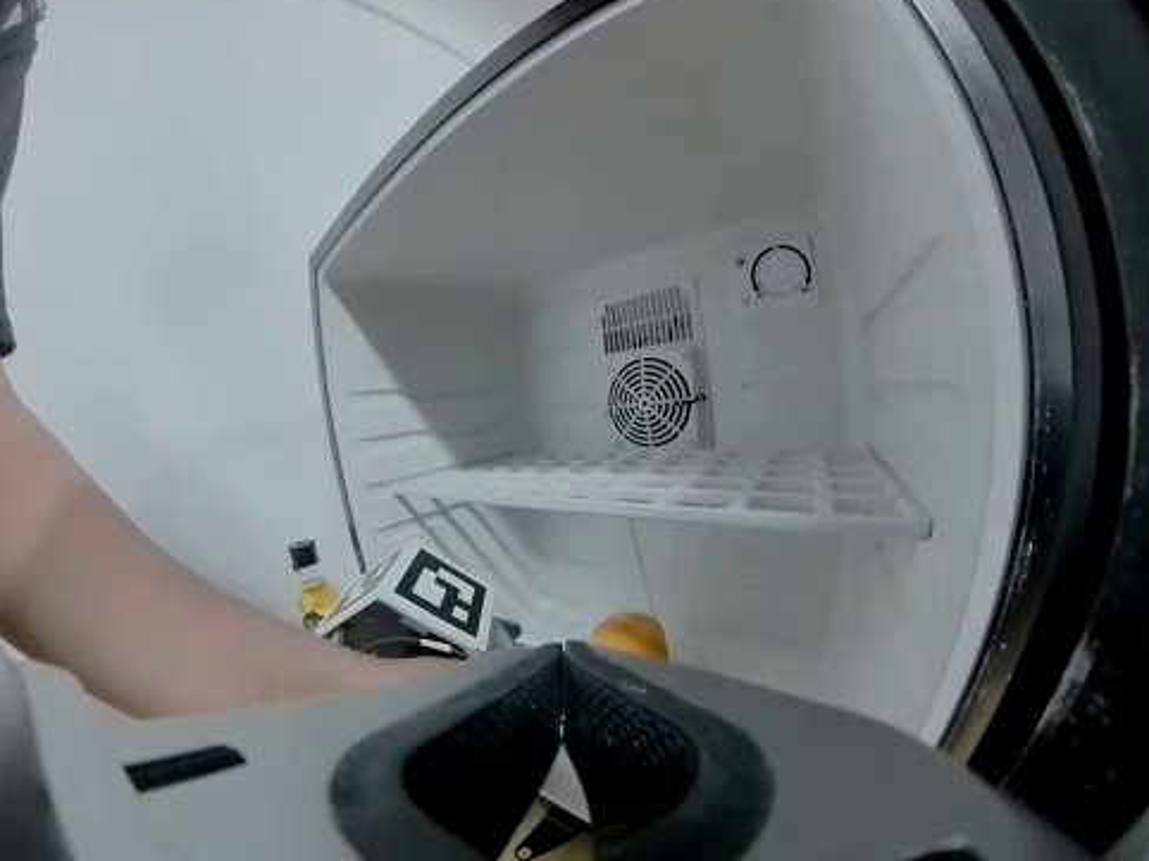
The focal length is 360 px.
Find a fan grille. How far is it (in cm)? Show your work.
Pixel: (647, 404)
Edge pixels: (618, 370), (680, 433)
Size in the image = sqrt((680 - 618)^2 + (433 - 370)^2) = 88 px
Real size: about 7.7 cm
Distance from the camera = focal length * real size / size in the image = 360 * 7.7 / 88 = 31.5 cm
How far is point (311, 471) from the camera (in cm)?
47.5
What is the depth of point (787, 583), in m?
0.26
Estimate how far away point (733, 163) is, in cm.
15.9
